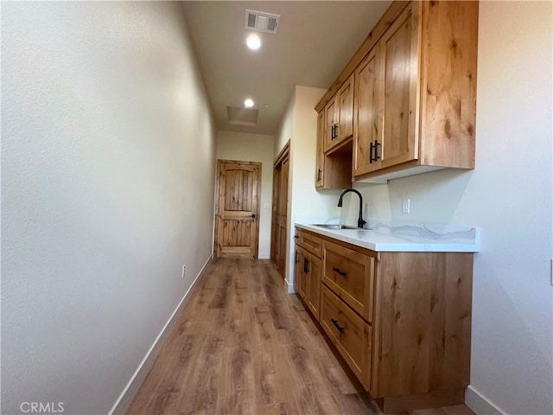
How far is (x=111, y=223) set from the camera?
1027 mm

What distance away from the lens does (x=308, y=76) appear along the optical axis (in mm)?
2879

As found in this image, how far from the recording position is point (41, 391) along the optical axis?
0.69 metres

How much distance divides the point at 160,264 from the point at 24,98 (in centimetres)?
128

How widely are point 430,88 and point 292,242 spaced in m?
2.16

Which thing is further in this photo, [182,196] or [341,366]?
[182,196]

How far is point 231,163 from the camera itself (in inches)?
199

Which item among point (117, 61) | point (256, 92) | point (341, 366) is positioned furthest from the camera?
point (256, 92)

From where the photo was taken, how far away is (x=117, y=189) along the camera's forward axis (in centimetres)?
107

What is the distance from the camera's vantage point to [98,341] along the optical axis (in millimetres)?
959

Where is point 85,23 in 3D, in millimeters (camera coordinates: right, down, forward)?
(-678, -650, 821)

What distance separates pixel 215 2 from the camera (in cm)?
188

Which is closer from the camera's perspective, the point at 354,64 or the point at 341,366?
the point at 341,366

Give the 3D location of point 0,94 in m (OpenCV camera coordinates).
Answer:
(-0.67, -0.27, 0.56)

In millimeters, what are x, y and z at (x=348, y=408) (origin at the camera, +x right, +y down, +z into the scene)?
(391, 1089, 1257)

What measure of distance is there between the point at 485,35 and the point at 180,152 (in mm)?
2256

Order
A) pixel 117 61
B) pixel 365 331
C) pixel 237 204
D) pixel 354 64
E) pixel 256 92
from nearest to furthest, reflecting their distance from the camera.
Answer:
pixel 117 61 → pixel 365 331 → pixel 354 64 → pixel 256 92 → pixel 237 204

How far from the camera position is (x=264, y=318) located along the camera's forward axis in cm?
226

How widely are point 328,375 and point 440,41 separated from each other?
6.99 feet

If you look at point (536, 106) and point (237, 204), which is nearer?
point (536, 106)

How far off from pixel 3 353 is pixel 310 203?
2755 mm

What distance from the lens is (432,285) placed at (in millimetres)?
1269

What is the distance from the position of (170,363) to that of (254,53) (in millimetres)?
2885
